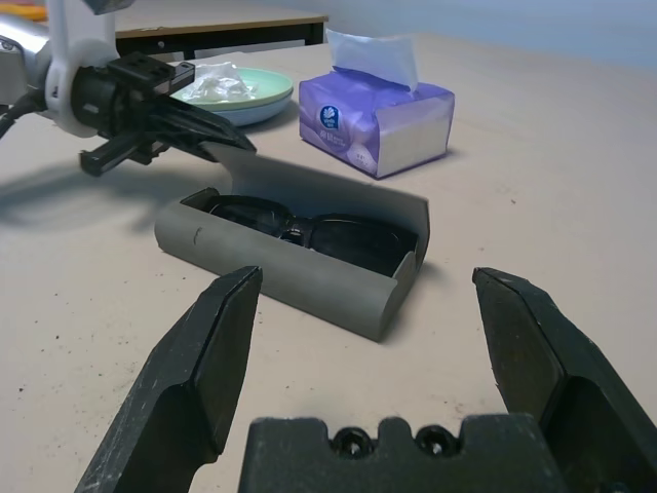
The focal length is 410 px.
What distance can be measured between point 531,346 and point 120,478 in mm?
83

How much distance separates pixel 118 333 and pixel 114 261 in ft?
0.205

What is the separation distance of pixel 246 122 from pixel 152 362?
387mm

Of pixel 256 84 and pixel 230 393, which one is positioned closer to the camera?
pixel 230 393

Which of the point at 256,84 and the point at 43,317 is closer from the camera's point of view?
the point at 43,317

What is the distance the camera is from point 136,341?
0.632 feet

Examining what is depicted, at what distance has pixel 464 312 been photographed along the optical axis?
0.719 ft

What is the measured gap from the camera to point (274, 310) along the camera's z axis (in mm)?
214

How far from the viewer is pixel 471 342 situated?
202mm

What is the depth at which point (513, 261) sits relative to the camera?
0.853ft

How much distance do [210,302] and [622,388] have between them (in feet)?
0.284

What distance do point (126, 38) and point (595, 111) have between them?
1.124 meters

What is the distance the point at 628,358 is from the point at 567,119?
427 mm

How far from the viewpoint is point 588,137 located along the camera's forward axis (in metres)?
0.467

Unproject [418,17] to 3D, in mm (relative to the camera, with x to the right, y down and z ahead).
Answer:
(368, -898, 1581)

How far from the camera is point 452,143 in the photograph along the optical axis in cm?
43.3

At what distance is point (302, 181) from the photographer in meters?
0.260

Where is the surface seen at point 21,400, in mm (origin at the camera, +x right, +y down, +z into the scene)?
(-126, 64, 164)

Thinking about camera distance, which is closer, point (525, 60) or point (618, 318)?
point (618, 318)

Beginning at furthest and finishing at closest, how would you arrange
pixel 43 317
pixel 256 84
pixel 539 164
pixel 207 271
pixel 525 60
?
pixel 525 60
pixel 256 84
pixel 539 164
pixel 207 271
pixel 43 317

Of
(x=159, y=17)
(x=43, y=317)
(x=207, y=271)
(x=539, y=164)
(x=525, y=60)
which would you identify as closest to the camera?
(x=43, y=317)

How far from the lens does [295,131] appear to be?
44.1cm

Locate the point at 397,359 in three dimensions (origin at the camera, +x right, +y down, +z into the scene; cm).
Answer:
(3.4, 5.4, 19.1)
